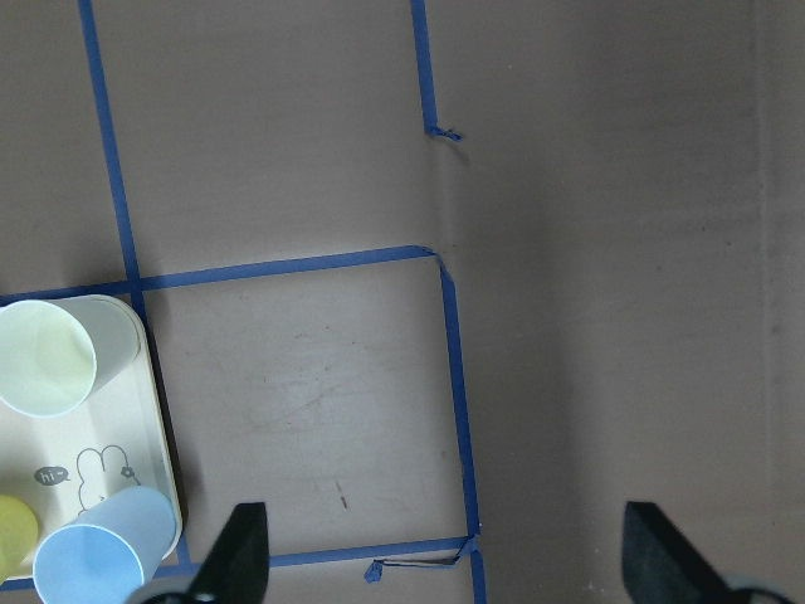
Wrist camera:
> Robot, how far are your fingertips from the blue cup at column 94, row 566? (Unit: millimeters) No need to be exact.
406 mm
> So is the pale green cup at column 44, row 359 left of the fingers, or right of them?
left
> Along the line the hand is pointing, how far ahead of the fingertips does the pale green cup at column 44, row 359 lie? (Unit: millimeters) No need to be exact.
293 mm
